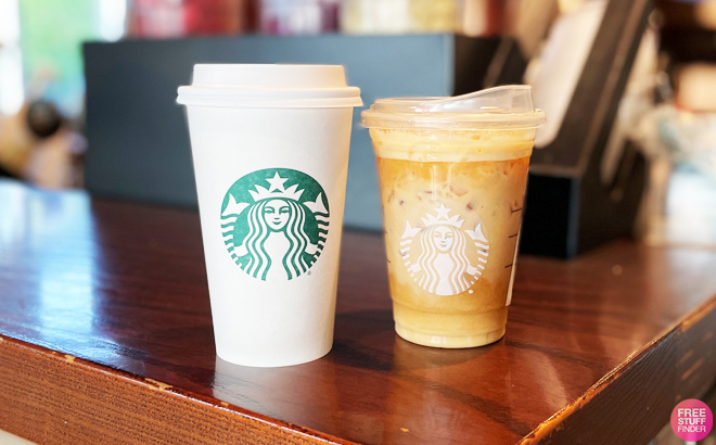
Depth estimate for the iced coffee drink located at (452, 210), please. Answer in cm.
about 61.2 cm
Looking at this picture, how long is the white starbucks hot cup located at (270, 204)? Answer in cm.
about 15.1 cm
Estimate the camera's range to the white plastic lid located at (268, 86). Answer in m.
about 0.575 m
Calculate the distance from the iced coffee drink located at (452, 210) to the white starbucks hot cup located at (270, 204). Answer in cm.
about 9.9 cm
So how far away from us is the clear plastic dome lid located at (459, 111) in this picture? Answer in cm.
about 61.1 cm
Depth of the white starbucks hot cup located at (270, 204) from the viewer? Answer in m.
about 0.581 m
